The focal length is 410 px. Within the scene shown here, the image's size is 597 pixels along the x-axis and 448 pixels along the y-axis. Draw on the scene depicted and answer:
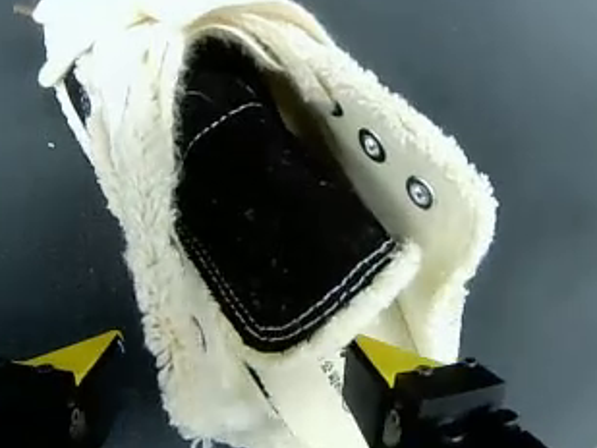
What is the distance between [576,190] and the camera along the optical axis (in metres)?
0.246

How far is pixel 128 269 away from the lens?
0.160 metres

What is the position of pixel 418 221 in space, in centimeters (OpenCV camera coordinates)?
(3.1, 0.0, 10.4)

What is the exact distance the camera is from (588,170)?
0.253m

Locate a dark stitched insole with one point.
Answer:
(275, 215)

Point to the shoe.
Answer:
(122, 29)

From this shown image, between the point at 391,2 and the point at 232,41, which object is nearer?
the point at 232,41

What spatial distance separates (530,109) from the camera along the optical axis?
0.772 ft

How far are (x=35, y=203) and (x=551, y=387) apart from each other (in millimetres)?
328

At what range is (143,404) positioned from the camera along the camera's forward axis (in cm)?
15.8

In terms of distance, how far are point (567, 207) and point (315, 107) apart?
227 millimetres

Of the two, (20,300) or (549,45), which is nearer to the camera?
(20,300)

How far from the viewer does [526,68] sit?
0.783 feet

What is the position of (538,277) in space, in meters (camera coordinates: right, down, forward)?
(0.153, 0.036, 0.227)

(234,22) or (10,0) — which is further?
(10,0)

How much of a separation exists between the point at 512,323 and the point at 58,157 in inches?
10.19

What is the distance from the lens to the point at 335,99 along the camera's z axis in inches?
3.95

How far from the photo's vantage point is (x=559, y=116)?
0.246 m

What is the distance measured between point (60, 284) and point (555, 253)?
0.284m
